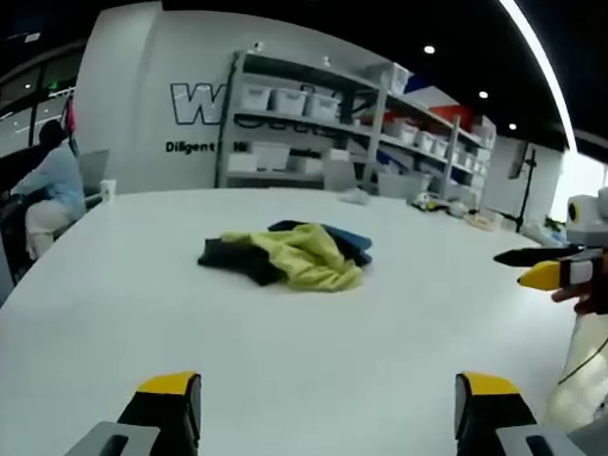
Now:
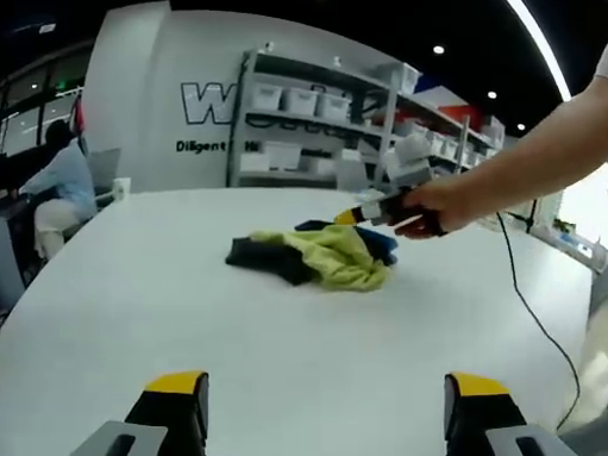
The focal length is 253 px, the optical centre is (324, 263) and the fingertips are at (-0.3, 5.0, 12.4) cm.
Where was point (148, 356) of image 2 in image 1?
[130, 357]
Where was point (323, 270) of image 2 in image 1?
[289, 271]
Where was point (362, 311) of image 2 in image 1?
[332, 311]
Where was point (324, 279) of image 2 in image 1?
[290, 279]
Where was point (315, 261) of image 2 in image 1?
[282, 261]
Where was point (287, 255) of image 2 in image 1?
[254, 255]
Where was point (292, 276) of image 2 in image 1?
[259, 277]
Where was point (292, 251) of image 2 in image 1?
[259, 252]
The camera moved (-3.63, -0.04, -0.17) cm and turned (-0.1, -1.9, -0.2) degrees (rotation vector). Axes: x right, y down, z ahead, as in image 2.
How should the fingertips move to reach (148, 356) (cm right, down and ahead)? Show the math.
Match in image 1: (130, 357)
Lens distortion: too large to triangulate
Estimated depth ≈ 19.6 cm
Right of the camera ≈ -17.6 cm
Down from the camera ≈ 9.3 cm
From the fingertips = (right, down, depth) - fingertips = (-17.6, 9.3, 19.6) - (-0.3, 5.0, 12.4) = (-17.3, 4.3, 7.2) cm
Between the fingers? no
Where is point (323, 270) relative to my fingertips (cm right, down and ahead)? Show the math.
Match in image 1: (289, 271)
Lens distortion: small
With the camera's turn undone = (289, 271) rotated by (0.1, 1.9, 0.2) degrees = (297, 270)
Disparity in x = 297 - 323 = -26 px
Pixels from centre = 297 - 324 = -27 px
Depth = (focal length * move right - pixels from centre * move ahead) / disparity = (253 * (-3.63) - (-27) * (-0.17)) / (-26) = (-918.39 - 4.59) / (-26) = -922.98 / (-26) = 35.5 cm
Right of the camera = (x - centre x) * depth / focal length = (323 - 324) * 35.5 / 253 = -0.1 cm
Down from the camera = (y - centre y) * depth / focal length = (270 - 263) * 35.5 / 253 = 1.0 cm
From the fingertips = (right, down, depth) - fingertips = (-0.1, 1.0, 35.5) - (-0.3, 5.0, 12.4) = (0.2, -4.0, 23.1) cm
Between the fingers? no
